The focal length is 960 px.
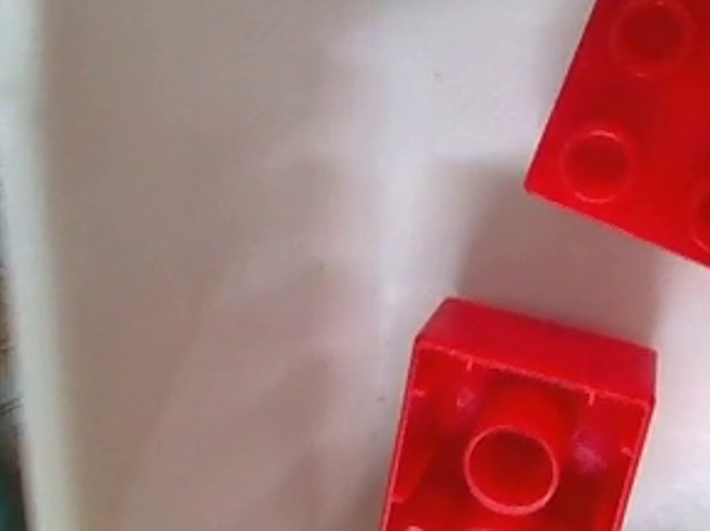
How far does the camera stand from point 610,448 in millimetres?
123

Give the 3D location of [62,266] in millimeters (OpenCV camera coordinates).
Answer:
(-27, 0, 92)

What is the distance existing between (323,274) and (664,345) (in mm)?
51

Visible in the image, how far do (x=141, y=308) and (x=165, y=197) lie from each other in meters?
0.012

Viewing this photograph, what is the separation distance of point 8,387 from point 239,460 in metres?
0.068

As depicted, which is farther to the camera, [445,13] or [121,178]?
[445,13]

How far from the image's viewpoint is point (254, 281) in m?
0.124

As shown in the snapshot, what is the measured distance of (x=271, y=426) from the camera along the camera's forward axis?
5.22 inches

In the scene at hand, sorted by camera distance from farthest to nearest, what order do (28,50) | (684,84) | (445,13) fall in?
(445,13)
(684,84)
(28,50)

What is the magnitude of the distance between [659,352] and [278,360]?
0.055m

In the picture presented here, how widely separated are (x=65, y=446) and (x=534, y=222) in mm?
74

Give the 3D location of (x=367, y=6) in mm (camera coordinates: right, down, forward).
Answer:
(2, -37, 135)

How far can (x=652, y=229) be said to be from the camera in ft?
0.374

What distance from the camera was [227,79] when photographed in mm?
113

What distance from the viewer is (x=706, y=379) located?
0.454 ft

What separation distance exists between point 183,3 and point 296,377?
0.187 feet

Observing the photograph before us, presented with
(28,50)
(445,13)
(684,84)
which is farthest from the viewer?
(445,13)

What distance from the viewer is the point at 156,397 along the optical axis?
0.108 meters

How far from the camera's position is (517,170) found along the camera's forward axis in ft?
0.455

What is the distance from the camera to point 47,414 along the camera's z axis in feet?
0.311

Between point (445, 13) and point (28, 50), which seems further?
point (445, 13)

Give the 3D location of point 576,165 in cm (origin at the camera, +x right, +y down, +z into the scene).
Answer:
(2.6, -1.2, 11.3)
